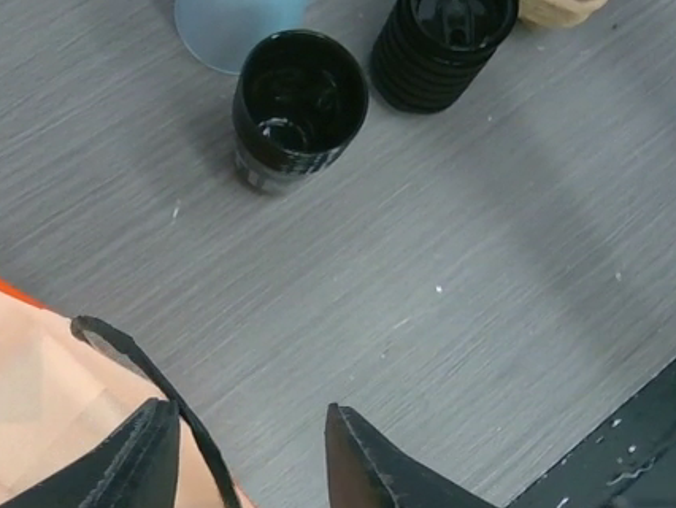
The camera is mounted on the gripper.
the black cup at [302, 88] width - 0.089m
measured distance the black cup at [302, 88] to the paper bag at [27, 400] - 0.317m
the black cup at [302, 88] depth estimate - 0.463m
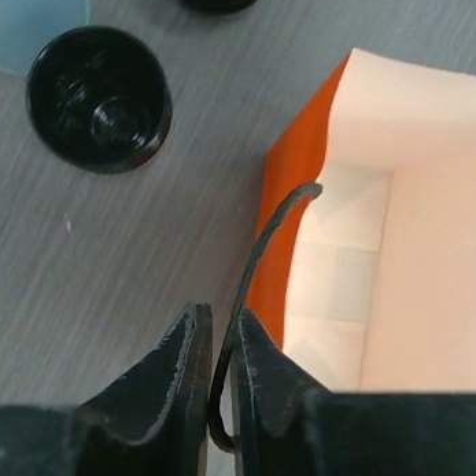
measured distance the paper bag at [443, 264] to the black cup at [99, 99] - 0.275m
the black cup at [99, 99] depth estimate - 0.409m
